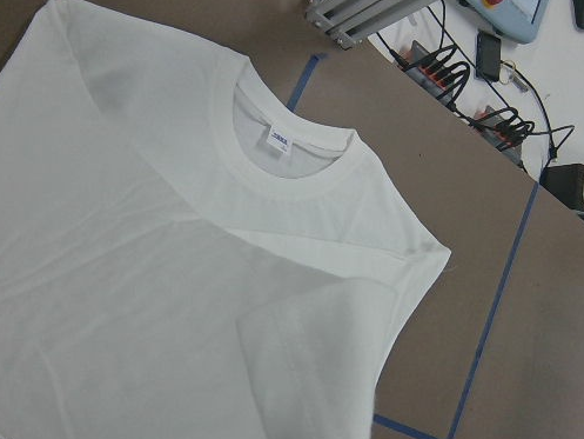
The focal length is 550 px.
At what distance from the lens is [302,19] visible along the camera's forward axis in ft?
2.006

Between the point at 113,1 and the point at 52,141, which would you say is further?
the point at 113,1

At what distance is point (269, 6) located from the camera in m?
0.592

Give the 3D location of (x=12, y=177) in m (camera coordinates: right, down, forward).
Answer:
(-0.233, -0.035, 0.464)

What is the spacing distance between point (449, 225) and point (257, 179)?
0.925 ft

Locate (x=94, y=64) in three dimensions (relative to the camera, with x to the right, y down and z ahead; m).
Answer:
(-0.177, -0.139, 0.503)

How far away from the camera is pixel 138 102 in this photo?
520 mm

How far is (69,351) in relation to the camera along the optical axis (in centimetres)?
44.1

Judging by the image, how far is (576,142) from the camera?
1.008 m

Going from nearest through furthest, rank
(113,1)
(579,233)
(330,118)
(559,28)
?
1. (113,1)
2. (330,118)
3. (579,233)
4. (559,28)

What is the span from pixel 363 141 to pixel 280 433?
50.2 centimetres

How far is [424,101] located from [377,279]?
236mm

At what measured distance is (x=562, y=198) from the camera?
0.926 m

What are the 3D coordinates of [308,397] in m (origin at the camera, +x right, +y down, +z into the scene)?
(0.006, 0.060, 0.182)

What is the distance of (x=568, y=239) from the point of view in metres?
0.836

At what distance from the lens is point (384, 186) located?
662mm

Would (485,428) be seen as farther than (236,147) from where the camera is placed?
Yes

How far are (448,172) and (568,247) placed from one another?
0.275 metres

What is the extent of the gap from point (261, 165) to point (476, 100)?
46.3cm

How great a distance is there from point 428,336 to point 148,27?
1.577 ft

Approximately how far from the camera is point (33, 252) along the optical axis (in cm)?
45.8

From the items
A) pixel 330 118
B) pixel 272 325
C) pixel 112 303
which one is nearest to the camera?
pixel 272 325
